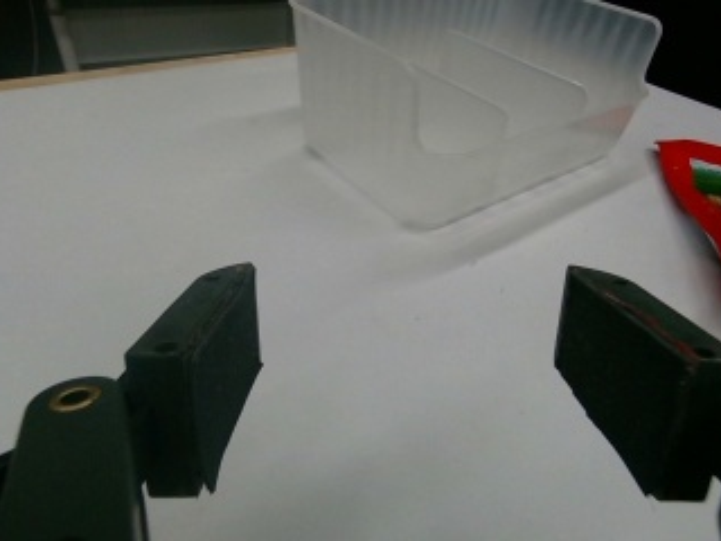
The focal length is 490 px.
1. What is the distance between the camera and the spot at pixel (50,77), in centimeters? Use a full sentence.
From where the picture was taken, the spot at pixel (50,77) is about 39.0 centimeters away.
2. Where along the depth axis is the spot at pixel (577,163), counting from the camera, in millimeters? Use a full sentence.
From the lens, the spot at pixel (577,163) is about 347 millimeters away.
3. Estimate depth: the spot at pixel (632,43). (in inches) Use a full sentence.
The spot at pixel (632,43) lies at roughly 13.6 inches from the camera.
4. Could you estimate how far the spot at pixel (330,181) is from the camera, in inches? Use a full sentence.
The camera is separated from the spot at pixel (330,181) by 12.3 inches.
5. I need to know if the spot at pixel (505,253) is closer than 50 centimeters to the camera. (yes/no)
yes
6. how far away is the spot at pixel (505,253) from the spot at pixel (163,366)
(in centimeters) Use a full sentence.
As the crow flies, the spot at pixel (163,366) to the spot at pixel (505,253) is 23.5 centimeters.
